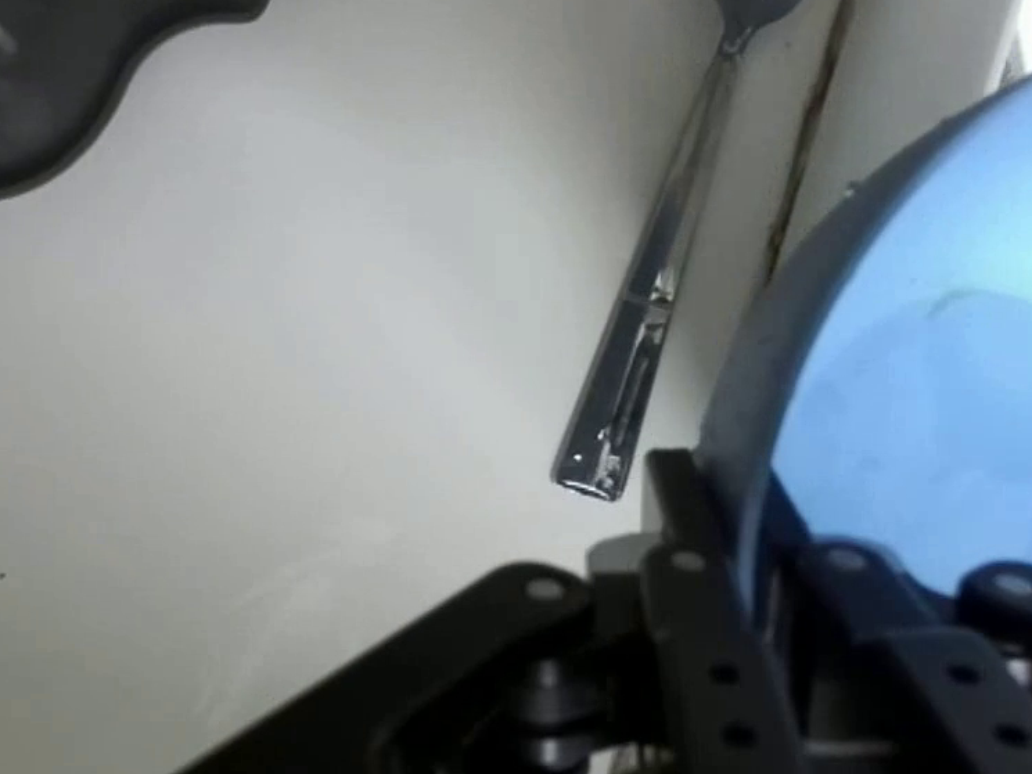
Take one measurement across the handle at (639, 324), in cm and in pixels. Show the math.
True size ≈ 12.5 cm
Edge pixels: (583, 493), (731, 49)
Apparent size = √((731 - 583)² + (493 - 49)²) = 468 px
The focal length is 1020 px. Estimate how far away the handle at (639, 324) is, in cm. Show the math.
Distance from the camera = focal length × true size / apparent size = 1020 × 12.5 / 468 = 27.2 cm
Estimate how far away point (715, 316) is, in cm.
27.7
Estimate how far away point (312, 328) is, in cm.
26.8
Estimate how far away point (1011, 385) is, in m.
0.193
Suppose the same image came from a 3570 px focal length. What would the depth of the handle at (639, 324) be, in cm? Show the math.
Distance from the camera = focal length × true size / apparent size = 3570 × 12.5 / 468 = 95.4 cm
